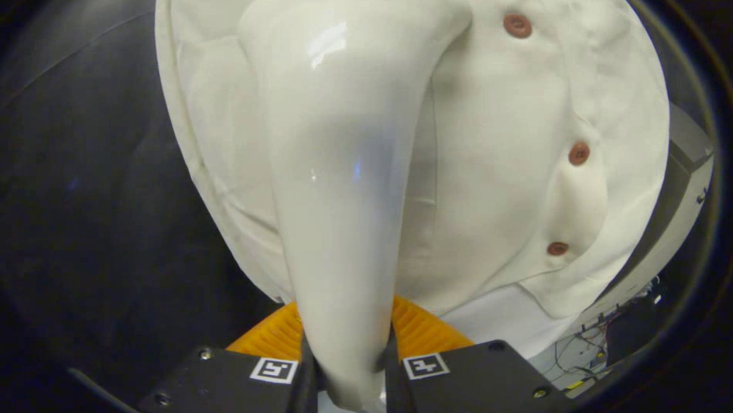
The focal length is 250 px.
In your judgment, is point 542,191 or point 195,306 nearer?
point 542,191

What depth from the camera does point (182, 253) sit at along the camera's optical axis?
0.276 meters

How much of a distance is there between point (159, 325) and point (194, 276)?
0.121 metres

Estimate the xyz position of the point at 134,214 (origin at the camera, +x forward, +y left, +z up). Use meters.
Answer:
(0.220, 0.291, -0.018)

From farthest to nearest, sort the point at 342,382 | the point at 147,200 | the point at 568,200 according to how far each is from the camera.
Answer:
the point at 147,200 → the point at 568,200 → the point at 342,382

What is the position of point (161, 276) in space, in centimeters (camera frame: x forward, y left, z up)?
(25.2, 27.9, -11.7)

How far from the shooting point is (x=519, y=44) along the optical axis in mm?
77

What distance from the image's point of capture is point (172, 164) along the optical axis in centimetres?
25.3

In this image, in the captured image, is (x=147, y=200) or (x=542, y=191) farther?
(x=147, y=200)

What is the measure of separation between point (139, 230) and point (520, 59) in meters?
0.410

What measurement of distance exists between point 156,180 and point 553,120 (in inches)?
15.44

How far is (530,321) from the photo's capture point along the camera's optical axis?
0.604 feet

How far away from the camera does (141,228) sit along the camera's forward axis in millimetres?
230

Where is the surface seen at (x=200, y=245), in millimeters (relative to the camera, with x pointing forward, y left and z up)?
(297, 229, -66)

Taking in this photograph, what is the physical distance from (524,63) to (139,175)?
1.265 ft

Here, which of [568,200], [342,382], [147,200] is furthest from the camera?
[147,200]

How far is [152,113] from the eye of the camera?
21.3cm

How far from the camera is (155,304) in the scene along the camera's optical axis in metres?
0.241

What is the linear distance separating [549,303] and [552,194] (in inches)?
5.53

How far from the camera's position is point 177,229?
27.1 cm

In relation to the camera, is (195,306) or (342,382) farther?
(195,306)

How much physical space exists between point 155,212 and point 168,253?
0.067 meters

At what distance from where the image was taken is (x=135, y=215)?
222 millimetres
